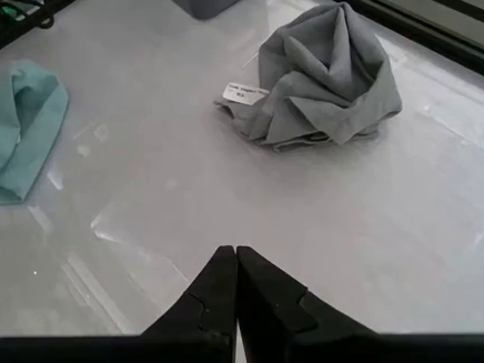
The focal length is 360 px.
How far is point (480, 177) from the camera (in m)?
0.35
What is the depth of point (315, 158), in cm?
38.8
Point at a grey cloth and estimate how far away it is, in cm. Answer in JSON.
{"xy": [326, 77], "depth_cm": 34.4}
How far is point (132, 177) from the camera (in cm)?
40.7
